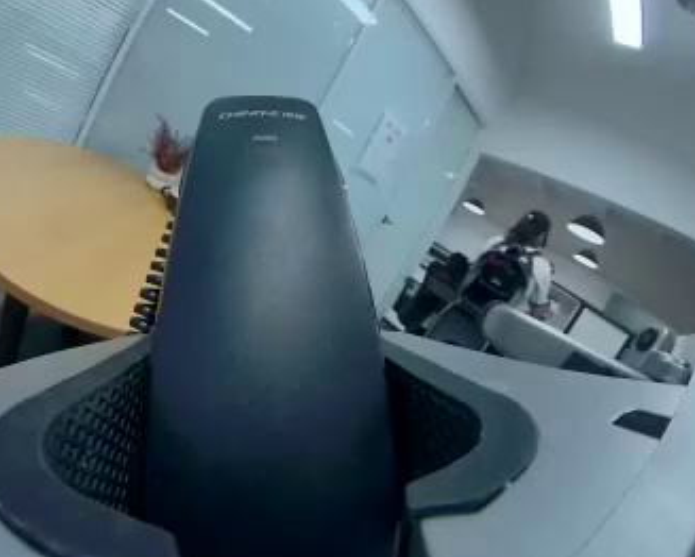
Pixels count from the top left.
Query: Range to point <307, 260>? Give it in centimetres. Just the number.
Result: 9.4
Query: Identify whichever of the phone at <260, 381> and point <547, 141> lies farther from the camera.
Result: point <547, 141>
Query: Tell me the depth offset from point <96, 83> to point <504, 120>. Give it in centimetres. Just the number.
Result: 212.1
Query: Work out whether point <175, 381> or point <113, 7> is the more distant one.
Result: point <113, 7>
